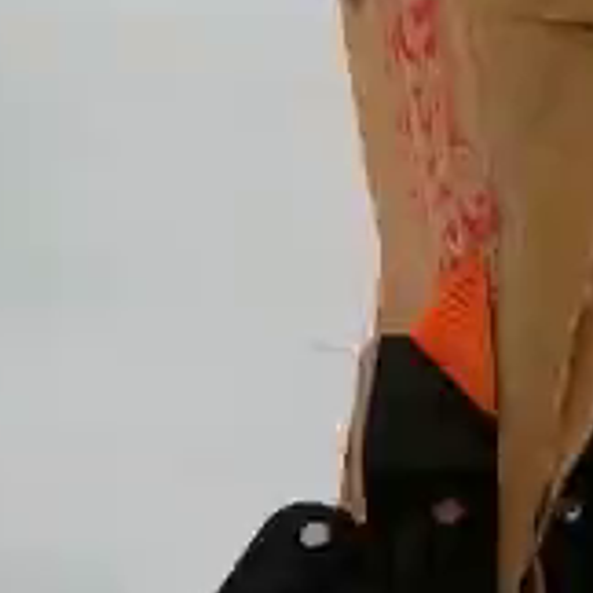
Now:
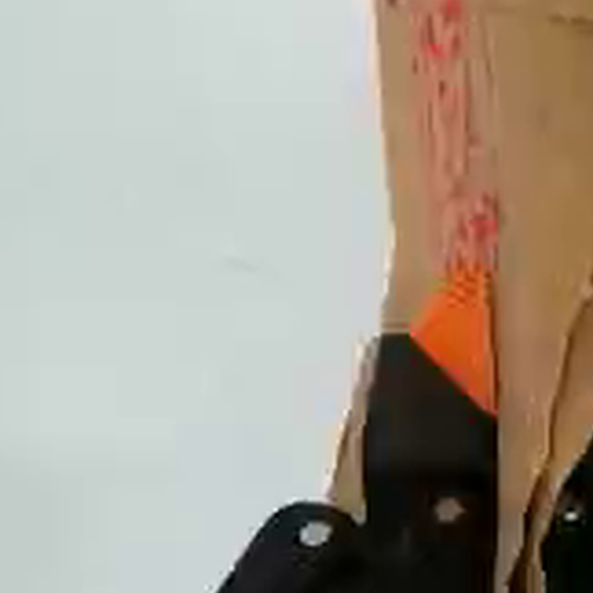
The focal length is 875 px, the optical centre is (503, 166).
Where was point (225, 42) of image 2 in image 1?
[324, 115]
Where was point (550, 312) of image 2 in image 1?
moved
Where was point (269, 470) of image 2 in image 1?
hidden
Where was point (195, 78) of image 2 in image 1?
[290, 154]
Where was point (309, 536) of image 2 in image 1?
on the gripper
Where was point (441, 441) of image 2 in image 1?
on the gripper
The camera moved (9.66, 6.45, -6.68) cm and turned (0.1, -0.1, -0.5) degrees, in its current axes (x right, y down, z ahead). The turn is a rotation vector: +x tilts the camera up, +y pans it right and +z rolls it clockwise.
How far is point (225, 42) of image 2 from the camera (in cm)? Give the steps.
Match in image 1: (324, 115)
Lens distortion: small
With the camera's turn undone = (324, 115) rotated by (-0.1, 0.1, 0.5) degrees = (326, 115)
Disparity in x = 326 - 225 = 101 px
Pixels from centre = 326 - 503 = -177 px
Depth = (focal length * move right - pixels from centre * move ahead) / disparity = (875 * 9.66 - (-177) * (-6.68)) / 101 = (8452.5 - 1182.36) / 101 = 7270.14 / 101 = 72.0 cm
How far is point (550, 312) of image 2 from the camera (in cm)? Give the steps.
Match in image 1: it moved, so can't triangulate
Depth by eye ≈ 10.1 cm
